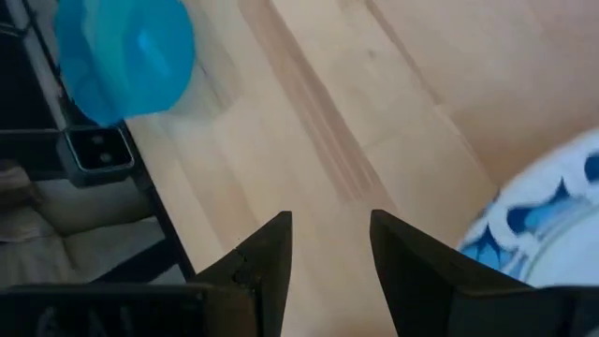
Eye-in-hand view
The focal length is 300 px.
TCP correction for the blue-patterned bowl at (554, 201): right: 7.2cm, up: 1.2cm
measured depth of the blue-patterned bowl at (554, 201): 9.7cm
